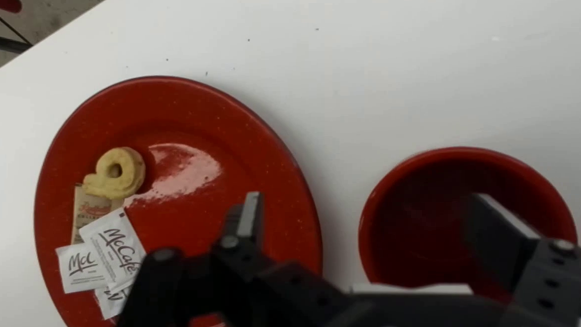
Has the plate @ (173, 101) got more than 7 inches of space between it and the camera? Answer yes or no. Yes.
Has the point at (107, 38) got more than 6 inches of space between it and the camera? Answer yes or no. Yes.
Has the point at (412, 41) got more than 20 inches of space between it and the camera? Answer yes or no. No.
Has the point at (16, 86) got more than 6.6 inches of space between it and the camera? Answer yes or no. Yes.
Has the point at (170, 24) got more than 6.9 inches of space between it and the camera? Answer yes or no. Yes.
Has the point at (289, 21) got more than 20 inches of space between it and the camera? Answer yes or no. No.
